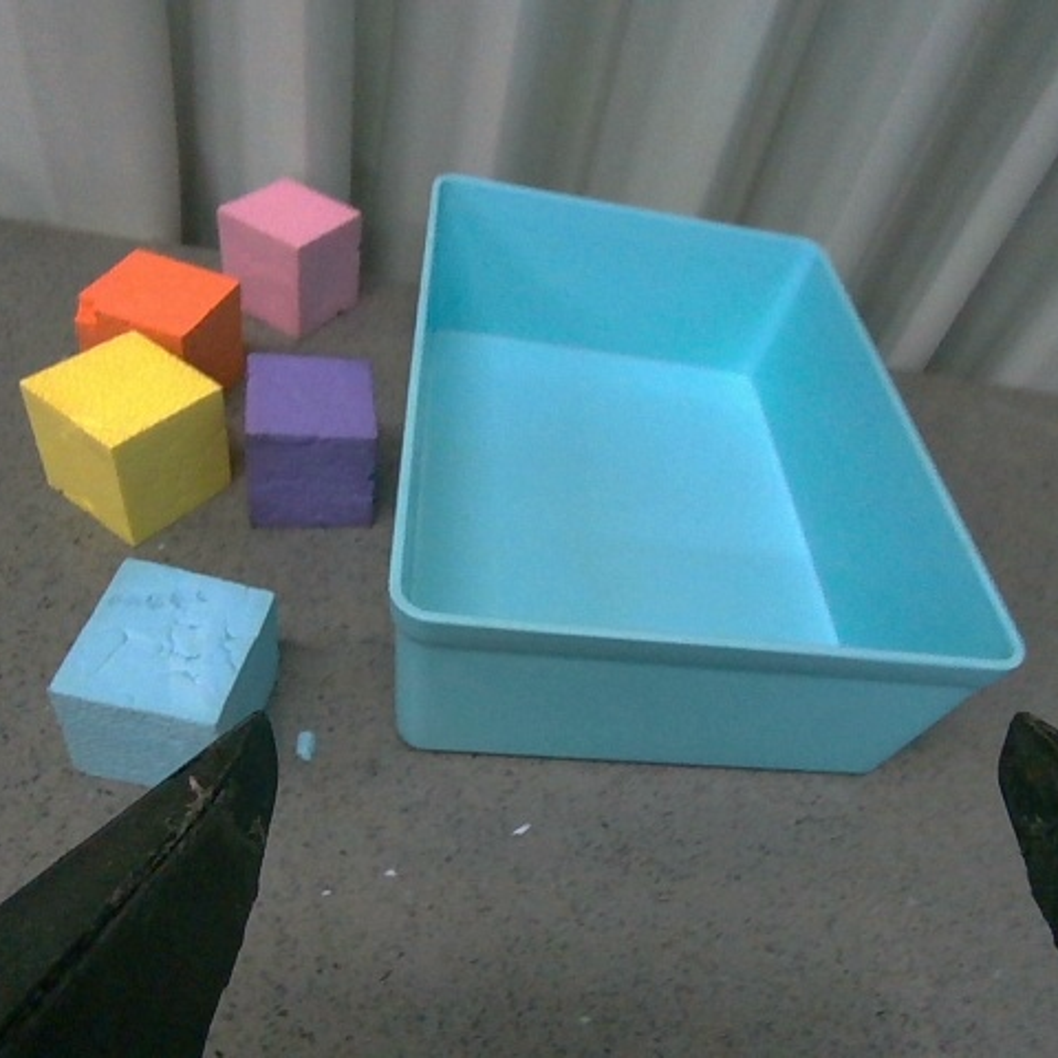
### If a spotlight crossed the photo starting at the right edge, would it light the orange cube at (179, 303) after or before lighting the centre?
after

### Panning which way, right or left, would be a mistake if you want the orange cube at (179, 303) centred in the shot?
right

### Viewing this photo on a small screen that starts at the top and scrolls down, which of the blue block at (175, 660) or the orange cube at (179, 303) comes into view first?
the orange cube

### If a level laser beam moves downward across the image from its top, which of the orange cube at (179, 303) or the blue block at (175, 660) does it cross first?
the orange cube

